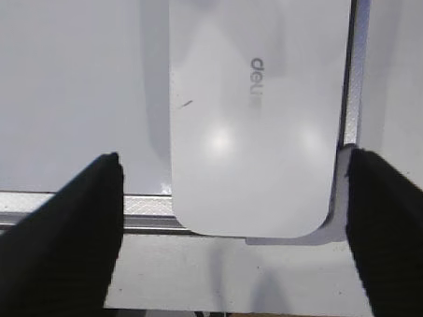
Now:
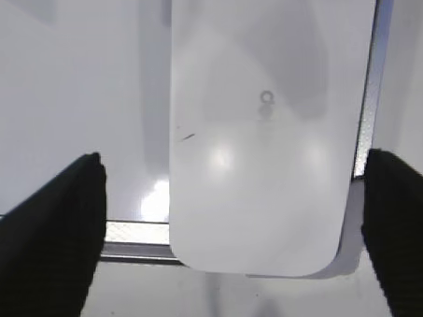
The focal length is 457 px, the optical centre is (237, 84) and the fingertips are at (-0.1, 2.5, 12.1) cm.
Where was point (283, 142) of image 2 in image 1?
[274, 109]
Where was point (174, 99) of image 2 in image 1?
[172, 68]
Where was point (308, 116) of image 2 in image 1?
[295, 86]
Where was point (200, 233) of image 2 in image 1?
[202, 197]
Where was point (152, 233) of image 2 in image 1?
[159, 205]
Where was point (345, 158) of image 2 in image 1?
[331, 123]
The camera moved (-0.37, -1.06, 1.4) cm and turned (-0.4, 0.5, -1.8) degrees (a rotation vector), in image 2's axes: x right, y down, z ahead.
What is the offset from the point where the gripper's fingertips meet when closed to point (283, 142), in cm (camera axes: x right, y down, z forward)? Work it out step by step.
Match in image 1: (274, 109)
Lens distortion: small
With the camera's turn undone = (274, 109) rotated by (0.4, -0.5, 1.8) degrees = (269, 107)
Disparity in y = 107 - 142 = -35 px
Pixels from centre = 107 - 84 = 23 px
Depth = (focal length · move down - pixels from centre · move ahead) / disparity = (457 · (-1.06) - 23 · 1.4) / (-35) = (-484.42 - 32.2) / (-35) = -516.62 / (-35) = 14.8 cm
Right of the camera = (x - centre x) · depth / focal length = (283 - 237) · 14.8 / 457 = 1.5 cm
Down from the camera = (y - centre y) · depth / focal length = (142 - 84) · 14.8 / 457 = 1.9 cm
From the fingertips = (right, down, depth) - fingertips = (1.5, 1.9, 14.8) - (-0.1, 2.5, 12.1) = (1.6, -0.6, 2.7) cm
Between the fingers? no
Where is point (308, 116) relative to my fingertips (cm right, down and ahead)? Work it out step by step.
Match in image 1: (295, 86)
Lens distortion: small
With the camera's turn undone = (295, 86) rotated by (0.4, -0.5, 1.8) degrees = (291, 85)
Disparity in y = 85 - 116 = -31 px
Pixels from centre = 85 - 84 = 1 px
Depth = (focal length · move down - pixels from centre · move ahead) / disparity = (457 · (-1.06) - 1 · 1.4) / (-31) = (-484.42 - 1.4) / (-31) = -485.82 / (-31) = 15.7 cm
Right of the camera = (x - centre x) · depth / focal length = (308 - 237) · 15.7 / 457 = 2.4 cm
Down from the camera = (y - centre y) · depth / focal length = (116 - 84) · 15.7 / 457 = 1.1 cm
From the fingertips = (right, down, depth) - fingertips = (2.4, 1.1, 15.7) - (-0.1, 2.5, 12.1) = (2.5, -1.4, 3.6) cm
Between the fingers? no
